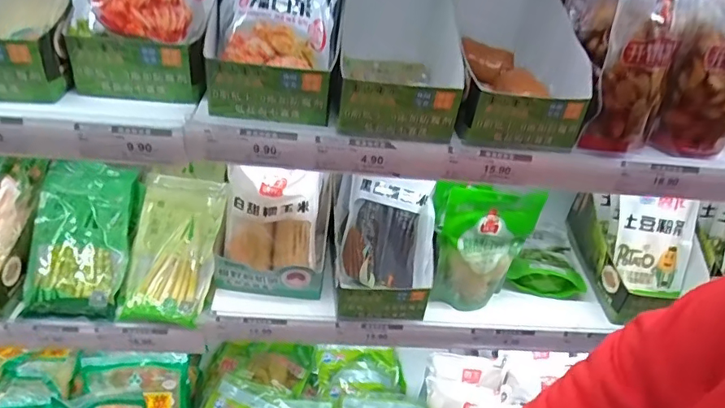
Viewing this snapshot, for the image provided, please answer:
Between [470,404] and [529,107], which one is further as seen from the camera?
[470,404]

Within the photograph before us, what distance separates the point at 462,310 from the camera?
0.799 meters

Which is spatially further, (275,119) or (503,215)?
(503,215)

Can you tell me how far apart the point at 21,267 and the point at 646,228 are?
0.941 metres

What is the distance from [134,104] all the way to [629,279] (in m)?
0.774

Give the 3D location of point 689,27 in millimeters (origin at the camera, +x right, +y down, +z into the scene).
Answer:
(349, -188, 553)

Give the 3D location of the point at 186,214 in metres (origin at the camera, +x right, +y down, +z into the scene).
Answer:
(-0.279, 0.016, 0.821)

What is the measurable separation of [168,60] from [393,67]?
0.306 metres

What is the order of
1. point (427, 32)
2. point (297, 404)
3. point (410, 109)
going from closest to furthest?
point (410, 109) → point (427, 32) → point (297, 404)

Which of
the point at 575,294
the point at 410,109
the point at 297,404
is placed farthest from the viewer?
the point at 297,404

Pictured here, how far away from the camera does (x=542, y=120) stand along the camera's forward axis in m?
0.583

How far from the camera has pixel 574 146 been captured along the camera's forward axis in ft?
1.973

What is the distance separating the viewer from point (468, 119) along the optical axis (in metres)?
0.584

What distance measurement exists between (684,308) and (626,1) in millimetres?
332

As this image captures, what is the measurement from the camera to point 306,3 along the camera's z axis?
584 millimetres

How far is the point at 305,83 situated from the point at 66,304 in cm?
48.5

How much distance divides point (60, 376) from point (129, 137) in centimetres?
64.2

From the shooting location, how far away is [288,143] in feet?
1.866

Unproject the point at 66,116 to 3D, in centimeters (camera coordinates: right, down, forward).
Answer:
(-31.2, -9.2, 54.7)

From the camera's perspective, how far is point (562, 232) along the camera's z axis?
0.988 meters

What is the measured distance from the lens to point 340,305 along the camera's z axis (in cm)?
74.3

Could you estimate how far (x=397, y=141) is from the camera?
58.1 cm
